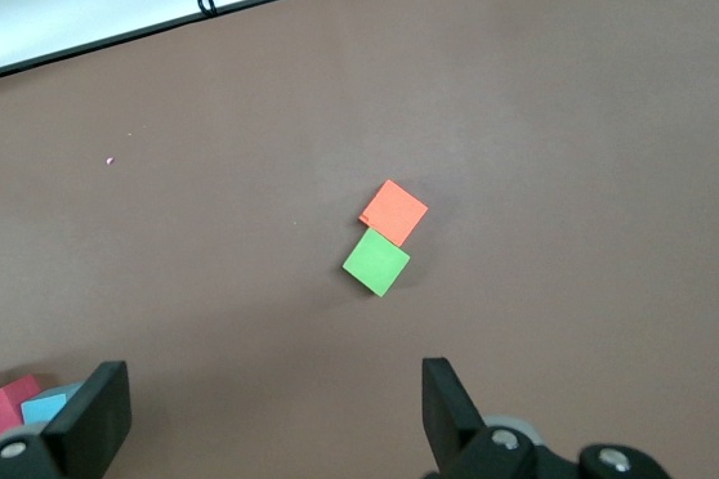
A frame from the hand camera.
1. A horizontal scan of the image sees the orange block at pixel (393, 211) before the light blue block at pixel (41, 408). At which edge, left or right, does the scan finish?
left
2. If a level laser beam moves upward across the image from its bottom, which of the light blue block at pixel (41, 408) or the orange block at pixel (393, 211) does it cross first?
the light blue block
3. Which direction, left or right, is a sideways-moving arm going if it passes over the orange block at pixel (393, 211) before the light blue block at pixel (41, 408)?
left
